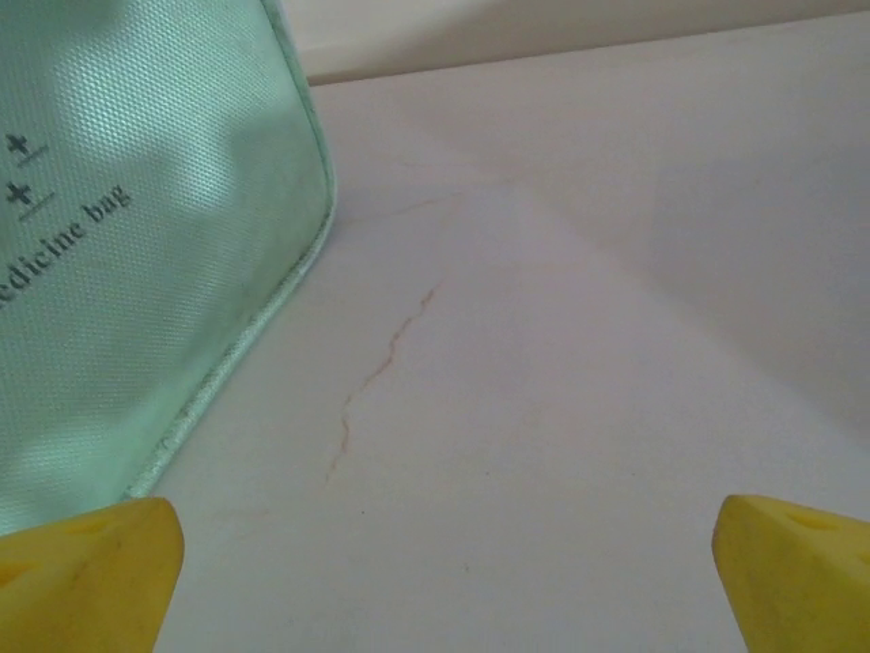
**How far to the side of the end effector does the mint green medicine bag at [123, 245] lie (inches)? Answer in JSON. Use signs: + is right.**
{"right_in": -4.1}

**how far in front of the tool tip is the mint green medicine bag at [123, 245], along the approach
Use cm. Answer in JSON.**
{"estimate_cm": 9.8}

